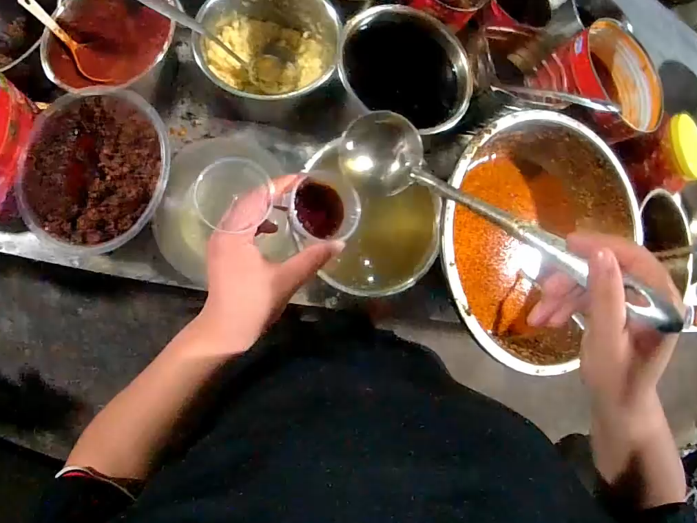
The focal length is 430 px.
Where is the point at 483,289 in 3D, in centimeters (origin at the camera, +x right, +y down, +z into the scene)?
(16.9, 3.6, 50.9)

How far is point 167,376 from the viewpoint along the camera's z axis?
0.990 ft

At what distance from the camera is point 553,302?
0.760 feet

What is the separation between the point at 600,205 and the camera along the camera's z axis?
51.1cm

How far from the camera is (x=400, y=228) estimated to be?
51.8 centimetres

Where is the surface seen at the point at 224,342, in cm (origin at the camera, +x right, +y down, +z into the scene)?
(-9.1, 6.2, 30.3)

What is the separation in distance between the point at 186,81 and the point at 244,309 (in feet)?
1.108

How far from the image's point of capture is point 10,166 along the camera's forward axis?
318mm

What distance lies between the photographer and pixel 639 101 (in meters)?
0.481

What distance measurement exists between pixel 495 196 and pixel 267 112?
0.304m

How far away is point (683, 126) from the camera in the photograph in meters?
0.442

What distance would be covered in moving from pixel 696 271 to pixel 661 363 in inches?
29.32

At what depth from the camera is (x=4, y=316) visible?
1.146 metres

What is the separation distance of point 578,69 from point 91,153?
1.883 ft

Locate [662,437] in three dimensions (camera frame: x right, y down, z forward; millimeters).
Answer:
(227, 129, 222)

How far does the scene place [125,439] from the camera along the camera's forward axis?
0.291 m
